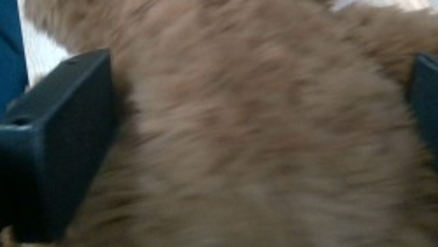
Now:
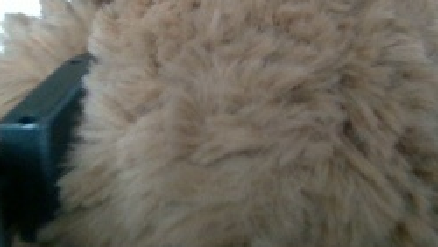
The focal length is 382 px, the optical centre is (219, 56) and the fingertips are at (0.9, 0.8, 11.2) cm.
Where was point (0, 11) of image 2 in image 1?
[33, 74]
